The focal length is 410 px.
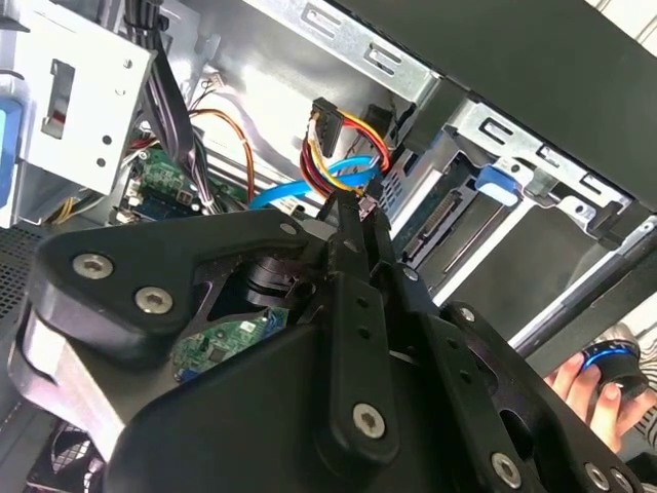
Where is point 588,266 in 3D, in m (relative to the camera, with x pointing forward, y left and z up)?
(0.176, -0.115, -0.010)

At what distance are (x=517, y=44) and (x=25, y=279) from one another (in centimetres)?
31.7

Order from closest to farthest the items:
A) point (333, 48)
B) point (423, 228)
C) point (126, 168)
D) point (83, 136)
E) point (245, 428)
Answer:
point (245, 428)
point (333, 48)
point (83, 136)
point (423, 228)
point (126, 168)

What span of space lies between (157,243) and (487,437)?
0.072m

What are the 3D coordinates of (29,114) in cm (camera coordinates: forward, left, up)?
(14.5, 10.7, 4.7)

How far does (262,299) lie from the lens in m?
0.108

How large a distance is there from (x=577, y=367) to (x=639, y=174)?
33.8cm

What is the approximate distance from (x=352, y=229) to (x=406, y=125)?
125 mm

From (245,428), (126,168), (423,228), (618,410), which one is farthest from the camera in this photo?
(618,410)

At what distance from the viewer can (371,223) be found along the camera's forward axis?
0.489ft

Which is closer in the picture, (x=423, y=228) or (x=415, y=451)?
(x=415, y=451)

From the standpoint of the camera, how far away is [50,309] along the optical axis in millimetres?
64

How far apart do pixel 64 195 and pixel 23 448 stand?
24.5 cm

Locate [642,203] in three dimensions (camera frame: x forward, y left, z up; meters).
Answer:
(0.153, -0.120, 0.016)

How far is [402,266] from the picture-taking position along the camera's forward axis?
13.3 cm

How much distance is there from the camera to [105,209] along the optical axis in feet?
1.110

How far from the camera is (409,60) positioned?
12.7 cm

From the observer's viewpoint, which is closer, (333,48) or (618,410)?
(333,48)

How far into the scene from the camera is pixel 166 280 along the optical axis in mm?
75

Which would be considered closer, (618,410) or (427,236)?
(427,236)

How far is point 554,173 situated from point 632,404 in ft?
1.303

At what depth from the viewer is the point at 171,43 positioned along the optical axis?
224mm

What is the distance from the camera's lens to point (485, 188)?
0.523ft
